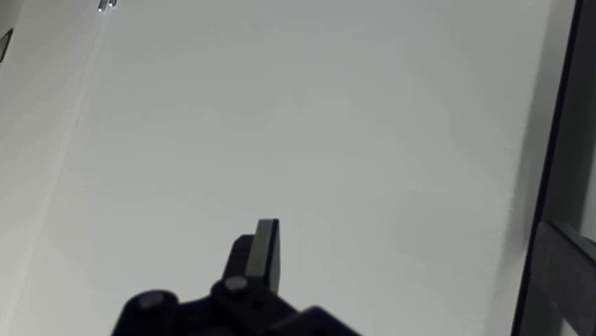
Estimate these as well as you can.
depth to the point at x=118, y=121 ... 55 centimetres
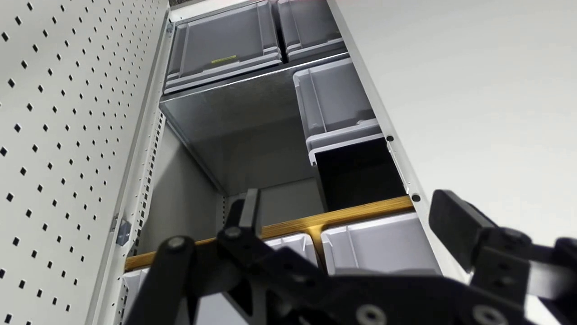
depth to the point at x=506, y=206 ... 51 centimetres
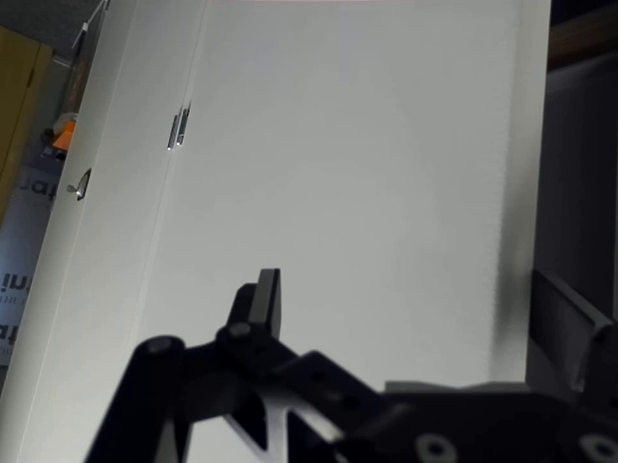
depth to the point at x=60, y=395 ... 95 centimetres
